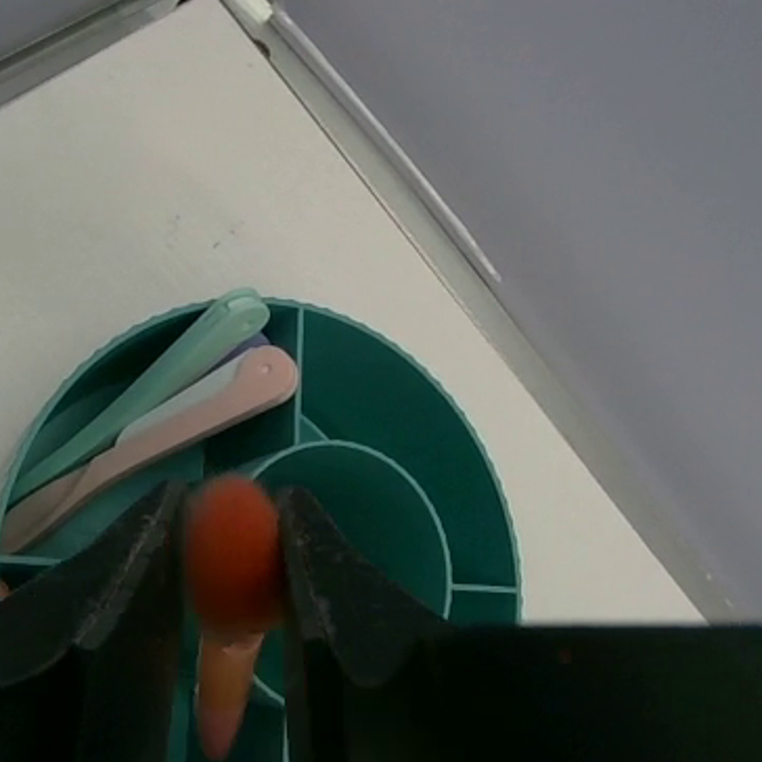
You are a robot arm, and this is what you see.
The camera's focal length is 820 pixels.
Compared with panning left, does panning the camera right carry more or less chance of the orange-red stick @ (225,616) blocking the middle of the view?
less
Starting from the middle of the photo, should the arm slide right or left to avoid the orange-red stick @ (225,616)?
right
